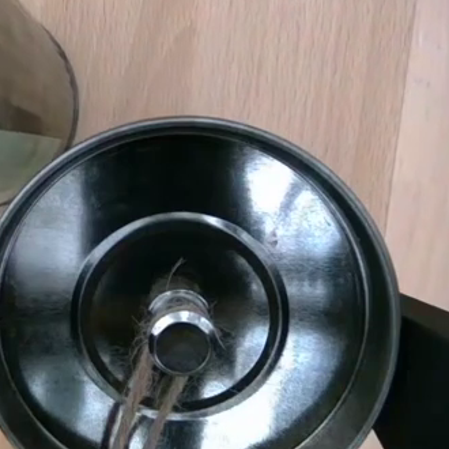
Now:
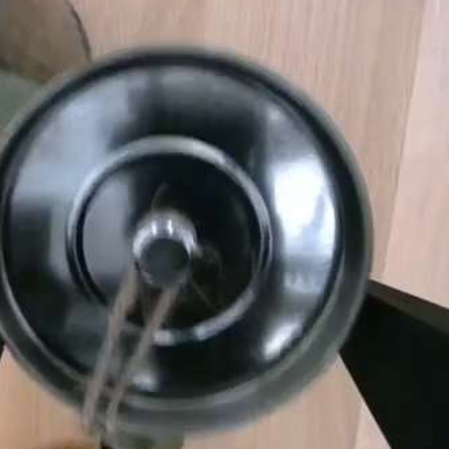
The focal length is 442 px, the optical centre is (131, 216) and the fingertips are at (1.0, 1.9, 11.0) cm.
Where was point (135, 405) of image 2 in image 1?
out of view
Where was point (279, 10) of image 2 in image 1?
[267, 47]
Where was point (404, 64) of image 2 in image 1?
[392, 103]
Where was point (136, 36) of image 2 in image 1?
[124, 72]
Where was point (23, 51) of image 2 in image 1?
[6, 104]
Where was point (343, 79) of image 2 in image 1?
[331, 116]
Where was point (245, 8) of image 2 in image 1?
[233, 46]
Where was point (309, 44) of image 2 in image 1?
[297, 81]
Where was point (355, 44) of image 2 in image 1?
[343, 81]
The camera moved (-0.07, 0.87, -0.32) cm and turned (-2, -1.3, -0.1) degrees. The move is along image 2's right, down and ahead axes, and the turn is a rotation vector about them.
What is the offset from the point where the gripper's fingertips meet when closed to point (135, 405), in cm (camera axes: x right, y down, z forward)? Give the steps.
Same point in image 1: out of view, so can't triangulate
Depth ≈ 8.5 cm
Right of the camera = (x − centre x) × depth ÷ focal length = (135 − 131) × 8.5 ÷ 442 = 0.1 cm
Down from the camera = (y − centre y) × depth ÷ focal length = (405 − 216) × 8.5 ÷ 442 = 3.6 cm
Offset = (right, down, depth) − fingertips = (0.1, 3.6, 8.5) − (1.0, 1.9, 11.0) = (-0.9, 1.7, -2.5) cm
Would closing now pinch that exact spot? maybe
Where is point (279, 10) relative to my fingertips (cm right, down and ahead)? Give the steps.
Same point in image 1: (267, 47)
Lens distortion: small, but the shift is too small to rely on once the turn is undone
Depth ≈ 15.8 cm
Right of the camera = (x − centre x) × depth ÷ focal length = (279 − 131) × 15.8 ÷ 442 = 5.3 cm
Down from the camera = (y − centre y) × depth ÷ focal length = (10 − 216) × 15.8 ÷ 442 = -7.4 cm
Offset = (right, down, depth) − fingertips = (5.3, -7.4, 15.8) − (1.0, 1.9, 11.0) = (4.3, -9.3, 4.8) cm
Would closing now pinch that exact spot? no
